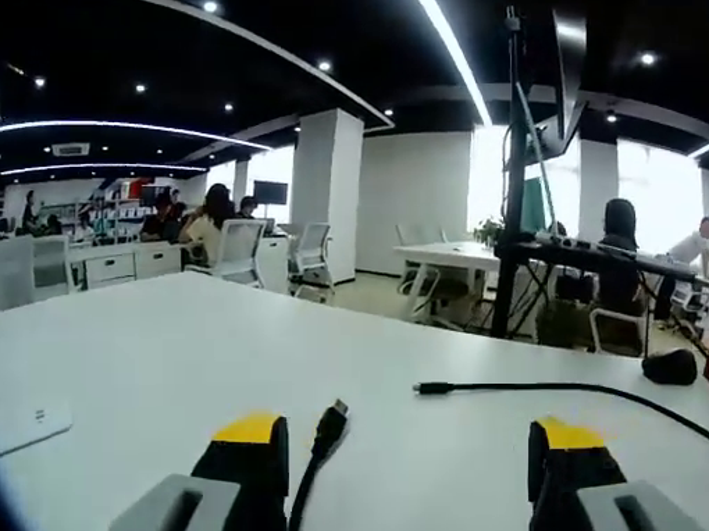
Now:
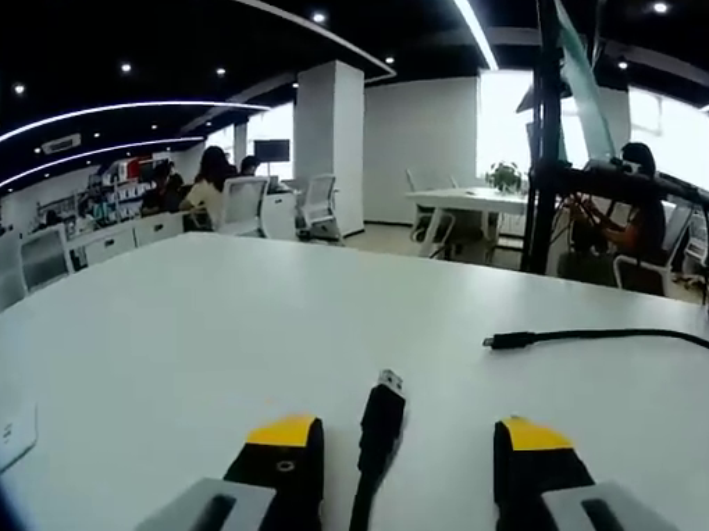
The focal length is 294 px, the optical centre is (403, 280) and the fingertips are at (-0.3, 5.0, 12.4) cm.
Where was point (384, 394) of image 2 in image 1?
[331, 413]
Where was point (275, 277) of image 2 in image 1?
[257, 322]
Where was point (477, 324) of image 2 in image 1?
[414, 374]
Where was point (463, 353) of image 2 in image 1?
[397, 394]
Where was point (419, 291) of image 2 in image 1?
[376, 347]
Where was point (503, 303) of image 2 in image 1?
[442, 360]
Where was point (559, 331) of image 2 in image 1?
[472, 383]
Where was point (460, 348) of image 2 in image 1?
[400, 390]
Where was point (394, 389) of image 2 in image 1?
[340, 412]
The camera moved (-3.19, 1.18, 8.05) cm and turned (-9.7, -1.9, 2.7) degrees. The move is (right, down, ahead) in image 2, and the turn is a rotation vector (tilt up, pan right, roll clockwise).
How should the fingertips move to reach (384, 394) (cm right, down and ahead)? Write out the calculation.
Match in image 1: (331, 413)
Lens distortion: too large to triangulate
Depth by eye ≈ 12.2 cm
Right of the camera ≈ -0.9 cm
Down from the camera ≈ 5.0 cm
Offset = (right, down, depth) - fingertips = (-0.9, 5.0, 12.2) - (-0.3, 5.0, 12.4) = (-0.6, 0.0, -0.2) cm
Between the fingers? yes
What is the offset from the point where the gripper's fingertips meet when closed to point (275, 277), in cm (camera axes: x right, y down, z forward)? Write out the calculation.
Match in image 1: (257, 322)
Lens distortion: too large to triangulate
Depth by eye ≈ 31.6 cm
Right of the camera ≈ -14.8 cm
Down from the camera ≈ -0.3 cm
Offset = (right, down, depth) - fingertips = (-14.8, -0.3, 31.6) - (-0.3, 5.0, 12.4) = (-14.5, -5.3, 19.2) cm
Between the fingers? no
